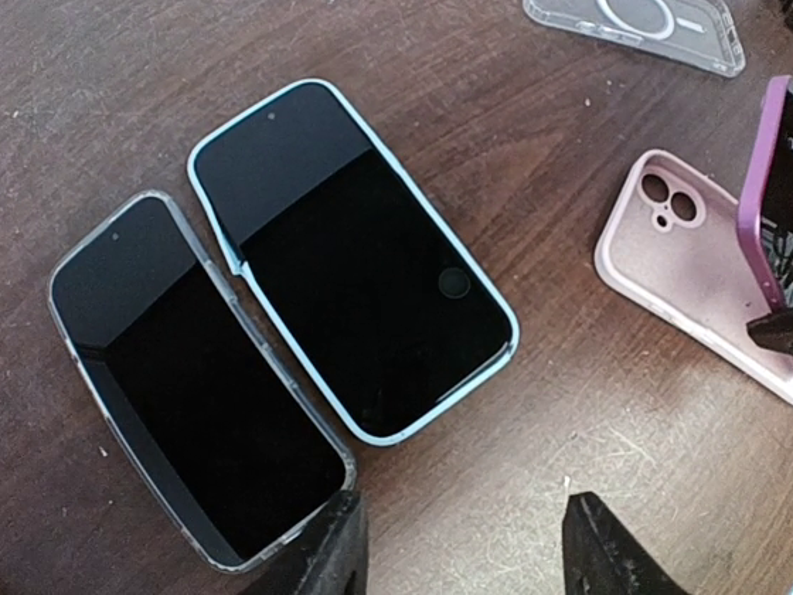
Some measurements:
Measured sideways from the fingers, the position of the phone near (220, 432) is 9 centimetres to the left.
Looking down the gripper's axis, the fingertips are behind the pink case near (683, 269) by 13 centimetres.
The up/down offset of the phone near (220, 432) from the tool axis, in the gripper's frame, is 3 centimetres down.
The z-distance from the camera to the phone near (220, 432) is 16 centimetres.
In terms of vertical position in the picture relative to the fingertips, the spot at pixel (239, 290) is further up.
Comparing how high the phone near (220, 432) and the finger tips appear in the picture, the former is higher.
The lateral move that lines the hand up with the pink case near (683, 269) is 10 centimetres to the right.
